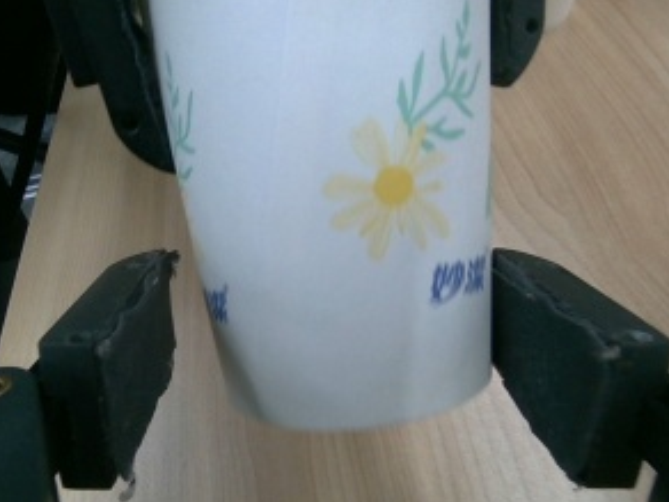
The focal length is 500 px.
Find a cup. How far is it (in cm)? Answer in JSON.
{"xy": [324, 76], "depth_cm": 6.0}
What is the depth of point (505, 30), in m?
0.103
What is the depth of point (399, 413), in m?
0.072
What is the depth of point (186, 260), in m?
0.236
